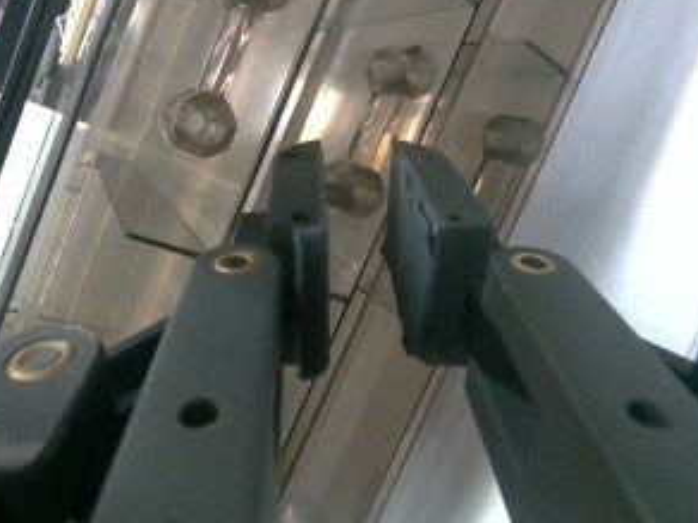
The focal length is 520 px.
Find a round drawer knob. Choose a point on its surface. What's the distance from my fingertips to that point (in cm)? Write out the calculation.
Where the fingertips would meet: at (343, 214), depth ~ 10.8 cm
Round drawer knob: at (352, 192), depth ~ 9.7 cm
Ahead = object depth - fingertip depth = 9.7 - 10.8 = -1.1 cm
Right of the fingertips ~ 0.1 cm
Down from the fingertips ~ -0.4 cm
Total distance = sqrt(ahead**2 + right**2 + down**2) = sqrt((-1.1)**2 + 0.1**2 + (-0.4)**2) = 1.2 cm
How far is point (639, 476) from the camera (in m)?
0.05
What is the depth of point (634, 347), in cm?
6.1
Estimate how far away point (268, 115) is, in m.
0.10
